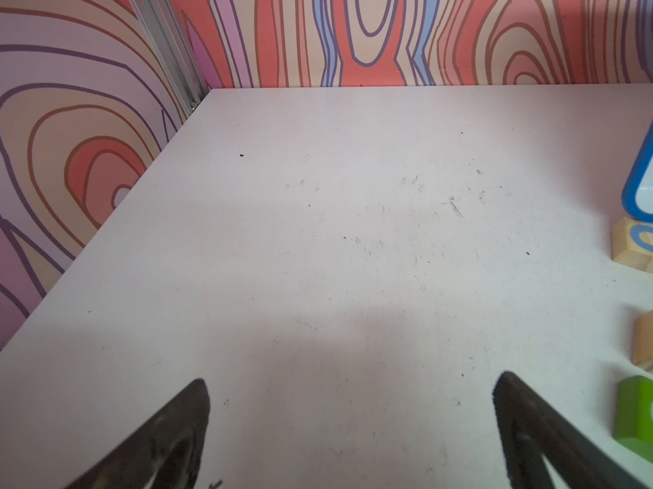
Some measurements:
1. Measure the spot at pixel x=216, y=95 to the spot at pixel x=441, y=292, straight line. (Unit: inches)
15.0 in
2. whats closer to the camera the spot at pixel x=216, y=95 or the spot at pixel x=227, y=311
the spot at pixel x=227, y=311
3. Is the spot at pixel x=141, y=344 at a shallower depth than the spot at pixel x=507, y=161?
yes
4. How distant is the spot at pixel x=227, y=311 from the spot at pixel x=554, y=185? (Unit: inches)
11.1 in
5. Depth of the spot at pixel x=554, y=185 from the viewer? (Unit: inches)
8.9 in
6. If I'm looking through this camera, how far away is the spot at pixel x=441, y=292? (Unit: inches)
7.2 in
